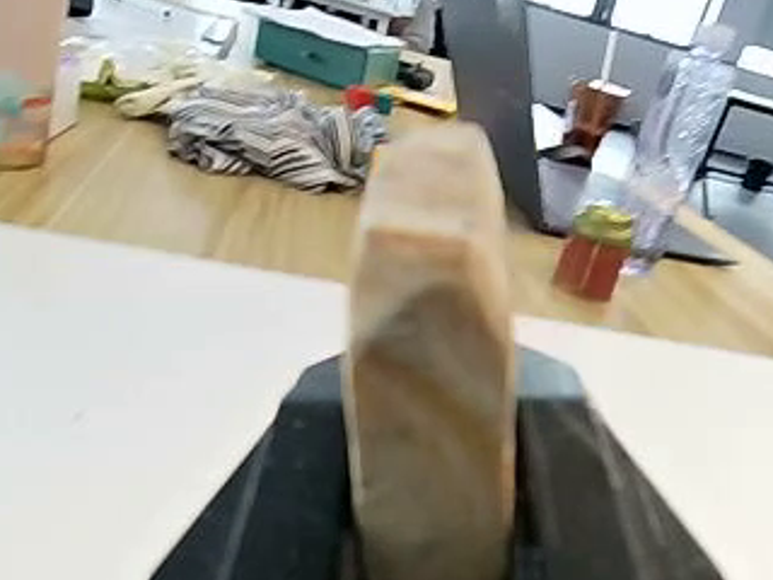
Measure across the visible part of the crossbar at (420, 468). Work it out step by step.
True size ≈ 1.4 cm
Edge pixels: (351, 468), (513, 468)
Size in the image = 513 - 351 = 162 px
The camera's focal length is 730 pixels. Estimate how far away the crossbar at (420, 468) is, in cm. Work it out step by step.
Depth = focal length × true size / size in the image = 730 × 1.4 / 162 = 6.3 cm
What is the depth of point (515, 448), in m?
0.067
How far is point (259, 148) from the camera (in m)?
0.609
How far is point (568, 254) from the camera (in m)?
0.576
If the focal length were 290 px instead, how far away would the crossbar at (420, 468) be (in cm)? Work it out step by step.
Depth = focal length × true size / size in the image = 290 × 1.4 / 162 = 2.5 cm
